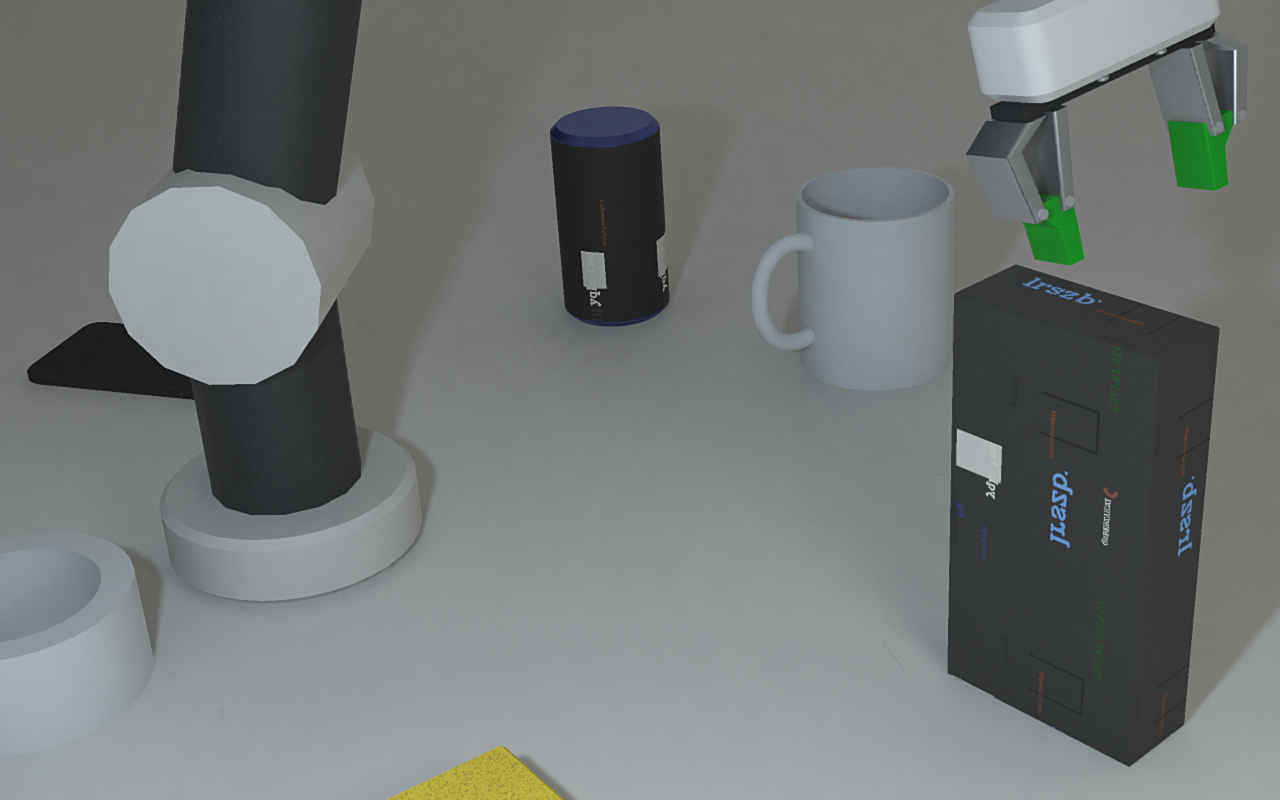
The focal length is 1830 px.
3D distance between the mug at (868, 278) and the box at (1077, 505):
32.5 centimeters.
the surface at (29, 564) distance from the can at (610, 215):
40.9 centimeters.
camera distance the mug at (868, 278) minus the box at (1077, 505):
30.4 centimeters.
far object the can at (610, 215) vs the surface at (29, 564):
The can at (610, 215).
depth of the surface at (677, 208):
130.1 centimeters.
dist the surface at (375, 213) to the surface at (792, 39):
51.2 centimeters.
